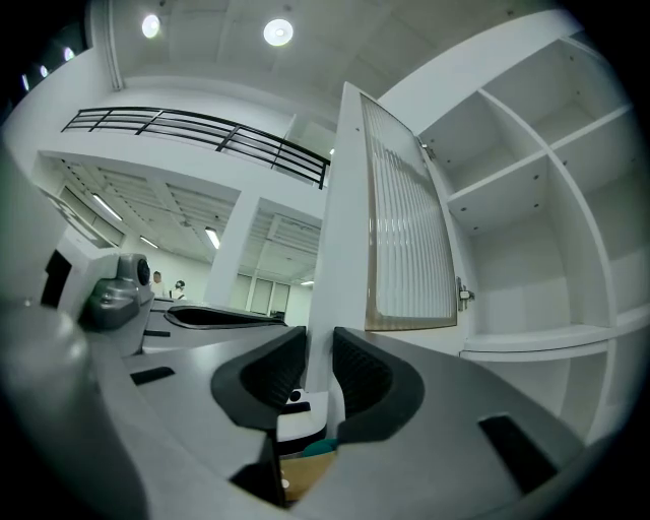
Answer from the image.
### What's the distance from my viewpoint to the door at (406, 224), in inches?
7.4

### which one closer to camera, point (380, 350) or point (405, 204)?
point (380, 350)

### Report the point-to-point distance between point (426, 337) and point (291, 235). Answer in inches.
102.5

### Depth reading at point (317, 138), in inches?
114.8

